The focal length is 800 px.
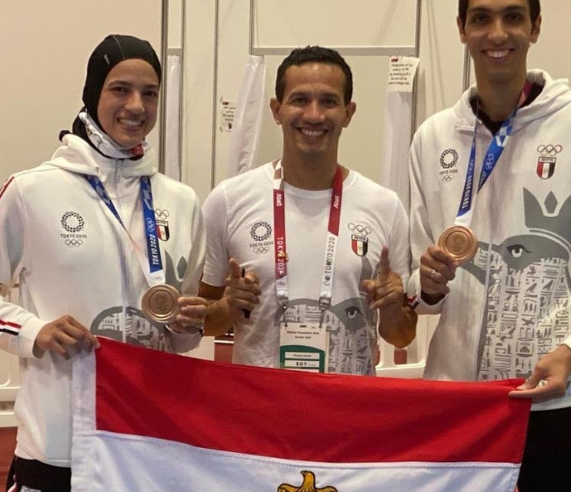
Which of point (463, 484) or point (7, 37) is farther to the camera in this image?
point (7, 37)

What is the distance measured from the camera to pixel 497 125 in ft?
7.64

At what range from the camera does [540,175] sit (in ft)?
7.29

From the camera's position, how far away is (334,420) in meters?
2.23

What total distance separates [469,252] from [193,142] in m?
3.78

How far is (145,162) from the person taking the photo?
2.27 metres

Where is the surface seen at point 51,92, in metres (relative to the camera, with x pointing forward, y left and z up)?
(3.78, 1.09, 0.72)

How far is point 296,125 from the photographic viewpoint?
2.33m

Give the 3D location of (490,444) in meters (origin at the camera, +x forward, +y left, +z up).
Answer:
(2.18, -0.56, -0.54)

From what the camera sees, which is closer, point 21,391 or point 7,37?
point 21,391

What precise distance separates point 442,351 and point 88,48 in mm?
2347

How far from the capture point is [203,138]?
567 centimetres

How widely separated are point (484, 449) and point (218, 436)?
2.41 ft

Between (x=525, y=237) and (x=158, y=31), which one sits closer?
(x=525, y=237)

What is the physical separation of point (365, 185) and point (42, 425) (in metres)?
1.14

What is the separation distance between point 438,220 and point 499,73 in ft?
1.50

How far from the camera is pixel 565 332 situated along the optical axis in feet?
7.27

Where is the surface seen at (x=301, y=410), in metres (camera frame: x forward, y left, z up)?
(2.23, -0.04, -0.46)

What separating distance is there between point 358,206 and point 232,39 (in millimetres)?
3591

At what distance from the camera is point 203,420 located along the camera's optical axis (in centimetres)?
225

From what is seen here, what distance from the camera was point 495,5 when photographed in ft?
7.34
